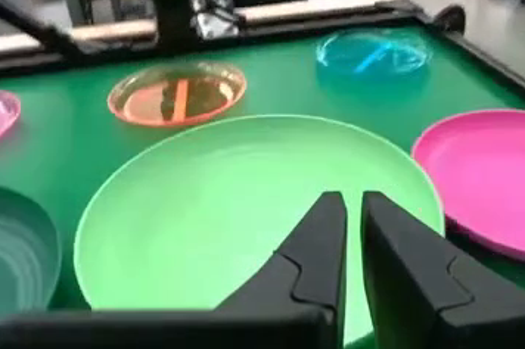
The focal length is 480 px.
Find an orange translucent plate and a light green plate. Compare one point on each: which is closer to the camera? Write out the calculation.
Orange translucent plate: pixel (171, 96), depth: about 54.9 cm
Light green plate: pixel (190, 215), depth: about 35.9 cm
Depths: 35.9 < 54.9
Closer: light green plate
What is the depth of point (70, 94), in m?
0.572
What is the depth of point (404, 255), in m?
0.075
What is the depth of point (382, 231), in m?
0.085
